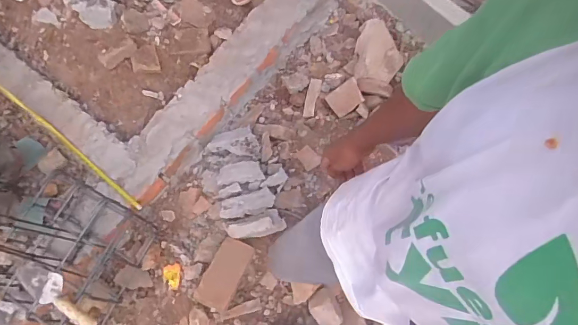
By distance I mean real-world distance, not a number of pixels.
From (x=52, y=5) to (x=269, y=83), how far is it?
3.303 ft

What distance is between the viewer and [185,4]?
5.233ft

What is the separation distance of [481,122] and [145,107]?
1.52 meters

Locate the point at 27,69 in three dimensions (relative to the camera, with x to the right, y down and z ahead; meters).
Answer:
(-1.118, -0.398, 1.621)

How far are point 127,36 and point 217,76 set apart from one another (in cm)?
39.0

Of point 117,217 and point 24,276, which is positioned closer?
point 24,276

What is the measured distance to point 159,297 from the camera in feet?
4.02

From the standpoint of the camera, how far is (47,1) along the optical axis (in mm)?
1632

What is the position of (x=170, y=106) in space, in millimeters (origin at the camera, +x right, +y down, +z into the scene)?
(-453, -214, 1467)

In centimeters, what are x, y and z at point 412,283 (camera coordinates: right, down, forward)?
(11.5, 11.2, 36.7)

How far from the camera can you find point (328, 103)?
1417 mm

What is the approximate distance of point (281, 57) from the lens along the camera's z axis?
1.58 m

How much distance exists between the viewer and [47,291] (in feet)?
3.50

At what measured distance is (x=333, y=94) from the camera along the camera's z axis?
4.565 feet

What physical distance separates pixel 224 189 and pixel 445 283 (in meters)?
1.08

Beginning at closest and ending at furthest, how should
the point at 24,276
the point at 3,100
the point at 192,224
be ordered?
the point at 24,276
the point at 192,224
the point at 3,100

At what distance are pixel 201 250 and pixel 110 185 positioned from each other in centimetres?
46.5

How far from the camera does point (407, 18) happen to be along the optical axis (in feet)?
4.92

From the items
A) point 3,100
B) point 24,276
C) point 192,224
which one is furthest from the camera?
point 3,100

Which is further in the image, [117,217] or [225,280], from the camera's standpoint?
[117,217]

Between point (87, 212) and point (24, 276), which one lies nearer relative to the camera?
point (24, 276)

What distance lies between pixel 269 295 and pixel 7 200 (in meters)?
0.95

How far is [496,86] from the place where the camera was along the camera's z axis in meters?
0.24
